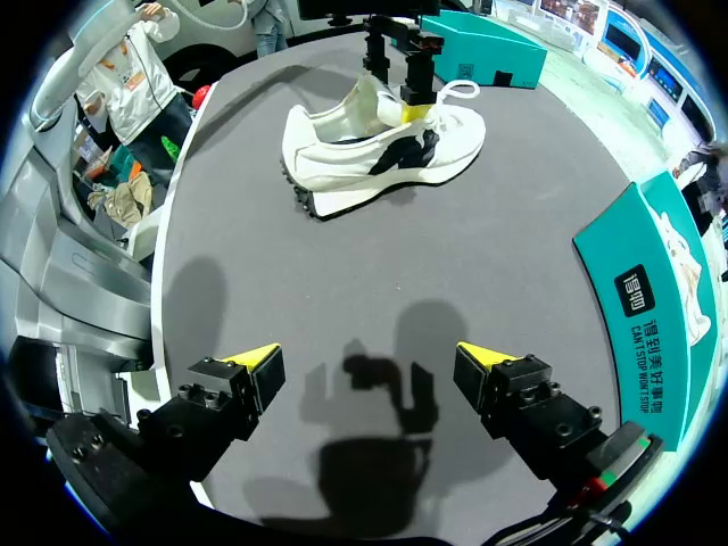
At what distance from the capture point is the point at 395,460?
182 millimetres

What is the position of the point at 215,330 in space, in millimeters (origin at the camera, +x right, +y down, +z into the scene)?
(-193, 86, 249)

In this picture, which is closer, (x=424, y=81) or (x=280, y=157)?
(x=424, y=81)

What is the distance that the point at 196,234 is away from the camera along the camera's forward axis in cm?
30.9

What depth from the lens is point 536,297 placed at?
0.230m

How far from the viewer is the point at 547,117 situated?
35.8 cm

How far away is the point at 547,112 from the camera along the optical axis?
0.366m

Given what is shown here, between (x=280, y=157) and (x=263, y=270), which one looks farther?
(x=280, y=157)

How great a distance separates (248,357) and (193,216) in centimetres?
36.1

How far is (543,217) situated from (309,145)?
30.9cm

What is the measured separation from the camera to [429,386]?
0.690ft

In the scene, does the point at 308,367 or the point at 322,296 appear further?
the point at 322,296

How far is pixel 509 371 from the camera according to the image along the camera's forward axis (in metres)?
0.070

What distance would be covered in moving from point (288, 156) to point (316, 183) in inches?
1.68

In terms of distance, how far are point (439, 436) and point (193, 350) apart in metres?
0.313

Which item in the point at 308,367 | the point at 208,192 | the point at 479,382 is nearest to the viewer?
the point at 479,382

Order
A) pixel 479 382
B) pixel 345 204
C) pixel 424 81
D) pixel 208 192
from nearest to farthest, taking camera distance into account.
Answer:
1. pixel 479 382
2. pixel 424 81
3. pixel 345 204
4. pixel 208 192

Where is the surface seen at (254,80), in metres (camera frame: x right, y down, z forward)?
(-0.355, -0.562, 0.523)

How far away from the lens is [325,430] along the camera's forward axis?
200mm

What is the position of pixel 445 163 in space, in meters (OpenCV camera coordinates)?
(0.095, -0.124, 0.274)

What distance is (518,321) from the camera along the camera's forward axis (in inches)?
8.81

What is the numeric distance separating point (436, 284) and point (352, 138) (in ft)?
0.667

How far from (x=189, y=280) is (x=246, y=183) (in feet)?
0.571
